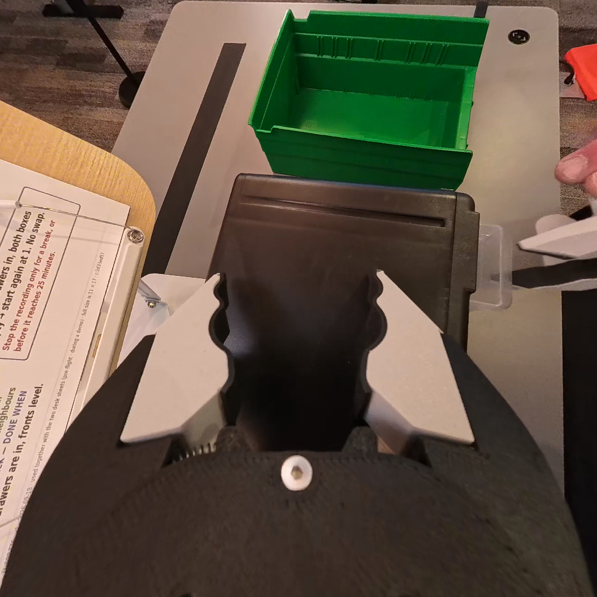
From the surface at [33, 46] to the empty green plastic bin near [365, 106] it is 99.0 inches.
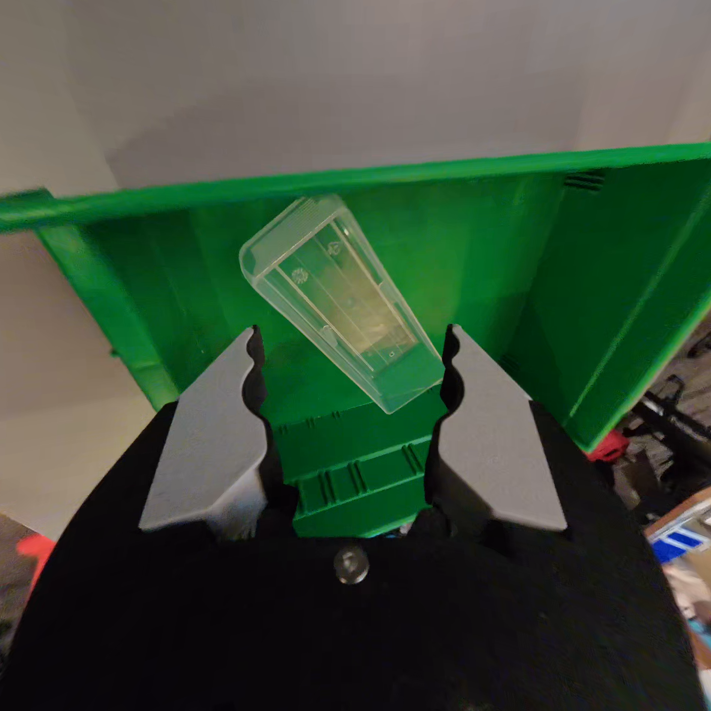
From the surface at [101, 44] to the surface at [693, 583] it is 144.2 inches.
